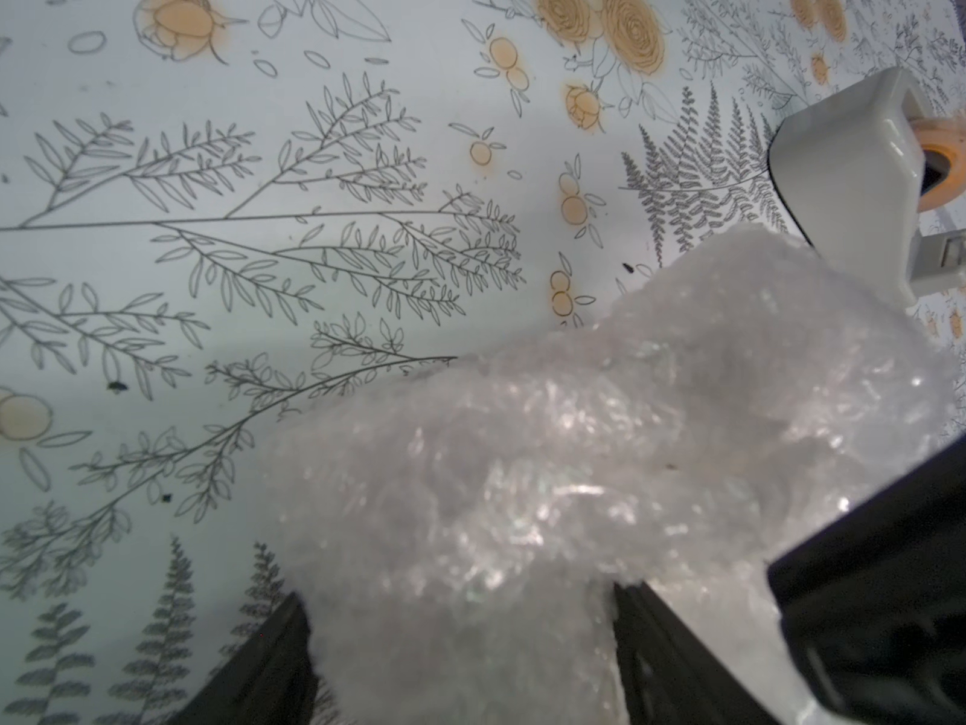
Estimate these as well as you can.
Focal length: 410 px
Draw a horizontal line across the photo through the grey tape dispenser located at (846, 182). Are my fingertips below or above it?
Below.

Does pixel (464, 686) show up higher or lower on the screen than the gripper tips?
Lower.

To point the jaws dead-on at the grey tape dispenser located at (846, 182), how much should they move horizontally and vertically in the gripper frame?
Right by 19.4 centimeters, up by 7.0 centimeters.

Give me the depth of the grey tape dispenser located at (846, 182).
About 20.6 centimeters.

